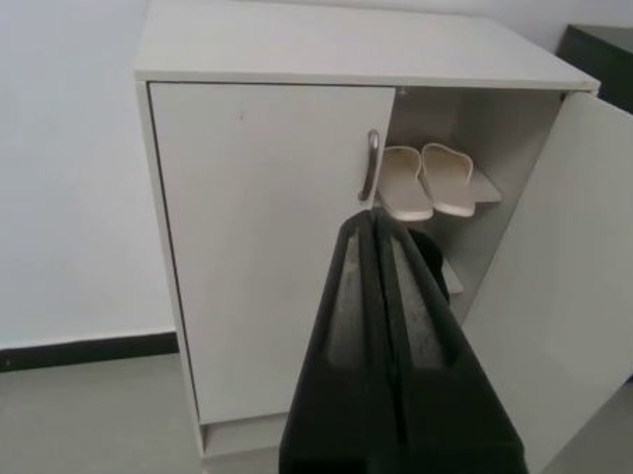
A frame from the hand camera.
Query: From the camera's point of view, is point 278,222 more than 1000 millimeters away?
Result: no
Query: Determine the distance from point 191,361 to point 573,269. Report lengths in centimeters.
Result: 49.6
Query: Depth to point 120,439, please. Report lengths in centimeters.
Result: 83.5
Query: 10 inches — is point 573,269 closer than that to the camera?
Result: no
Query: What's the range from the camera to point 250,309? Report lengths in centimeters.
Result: 57.1
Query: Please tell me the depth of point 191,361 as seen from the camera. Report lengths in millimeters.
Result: 604
